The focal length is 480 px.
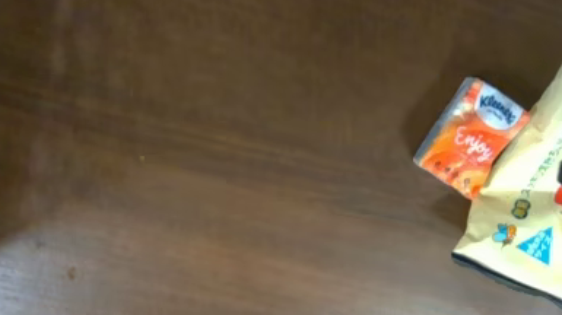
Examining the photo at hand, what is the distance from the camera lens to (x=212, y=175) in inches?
14.40

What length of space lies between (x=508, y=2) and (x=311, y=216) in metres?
0.22

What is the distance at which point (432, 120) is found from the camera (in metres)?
0.36

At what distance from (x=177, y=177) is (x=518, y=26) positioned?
0.921 feet

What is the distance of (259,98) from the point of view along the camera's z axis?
359 millimetres

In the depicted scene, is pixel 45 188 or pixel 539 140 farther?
pixel 45 188

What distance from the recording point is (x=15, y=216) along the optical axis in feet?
1.22

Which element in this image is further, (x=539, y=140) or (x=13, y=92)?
(x=13, y=92)

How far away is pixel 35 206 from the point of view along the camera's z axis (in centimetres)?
37.0

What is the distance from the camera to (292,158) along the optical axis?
1.192 feet

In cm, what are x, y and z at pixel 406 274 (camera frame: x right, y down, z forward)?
(10.3, 9.6, 37.3)

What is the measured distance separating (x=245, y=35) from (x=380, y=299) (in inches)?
9.09

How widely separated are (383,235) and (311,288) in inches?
2.82

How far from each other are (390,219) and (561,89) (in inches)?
6.07

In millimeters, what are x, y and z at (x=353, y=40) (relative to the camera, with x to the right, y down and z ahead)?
(54, -86, 352)

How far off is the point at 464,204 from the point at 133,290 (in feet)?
0.89

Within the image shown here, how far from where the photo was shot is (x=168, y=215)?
37.0cm

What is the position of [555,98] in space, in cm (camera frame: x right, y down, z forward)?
(19.5, -4.2, 32.3)

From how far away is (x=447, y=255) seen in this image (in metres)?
0.37

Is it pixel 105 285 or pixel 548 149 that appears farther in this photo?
pixel 105 285

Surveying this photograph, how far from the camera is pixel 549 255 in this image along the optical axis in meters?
0.33
